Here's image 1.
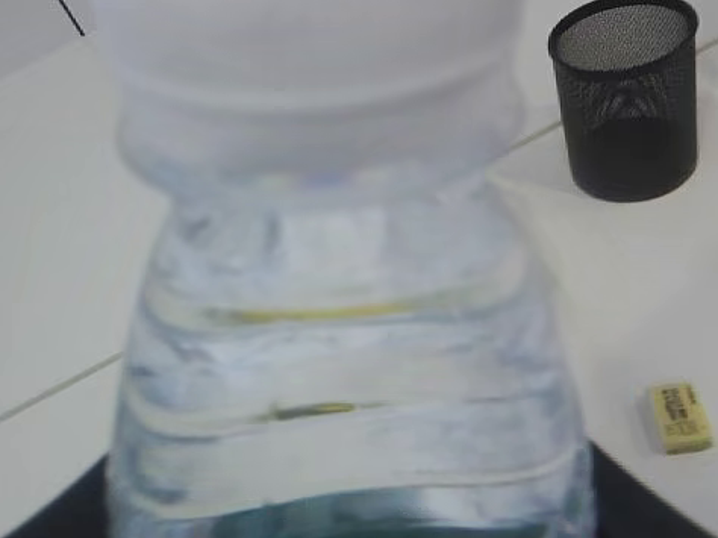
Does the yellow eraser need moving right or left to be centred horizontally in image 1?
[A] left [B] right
[A]

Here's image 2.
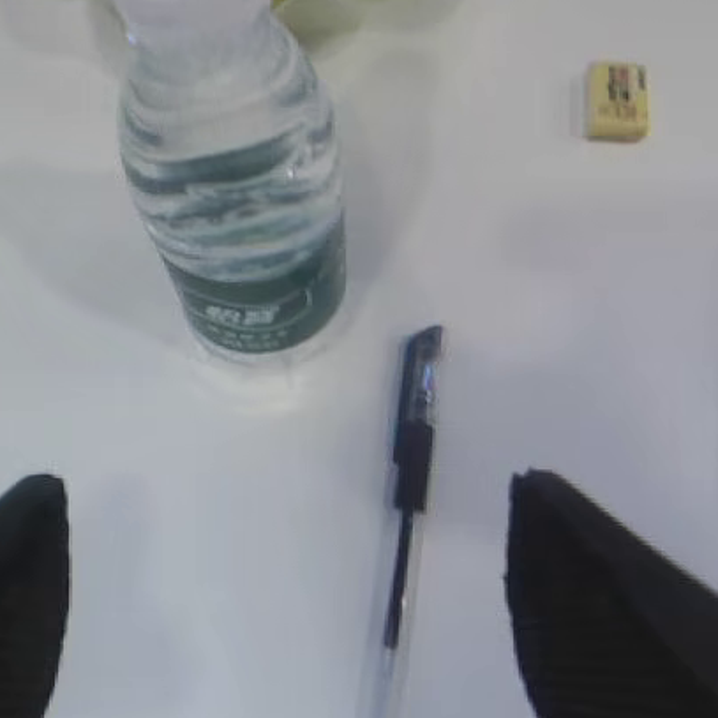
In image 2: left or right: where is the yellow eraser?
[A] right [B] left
[A]

